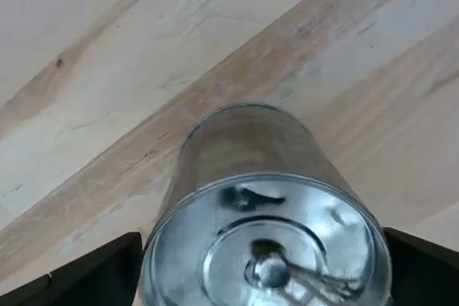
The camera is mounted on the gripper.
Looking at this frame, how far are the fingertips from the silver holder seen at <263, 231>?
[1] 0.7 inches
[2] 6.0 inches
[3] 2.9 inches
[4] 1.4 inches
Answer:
1
